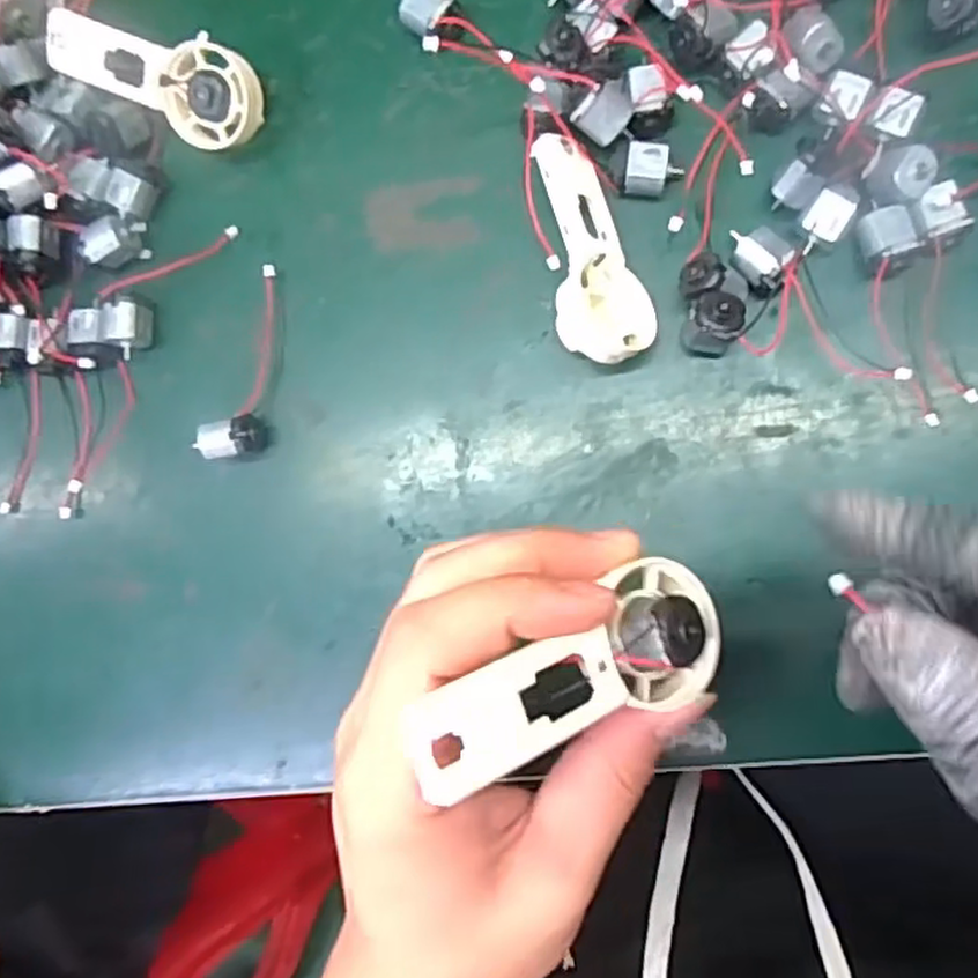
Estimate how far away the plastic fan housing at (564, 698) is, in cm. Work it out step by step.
Edge pixels: (406, 740), (717, 609)
True span ~ 8.5 cm
Span in pixels = sqrt((717 - 406)**2 + (740 - 609)**2) = 337 px
Focal length ~ 830 px
Depth = focal length * true span / span in pixels = 830 * 8.5 / 337 = 20.9 cm
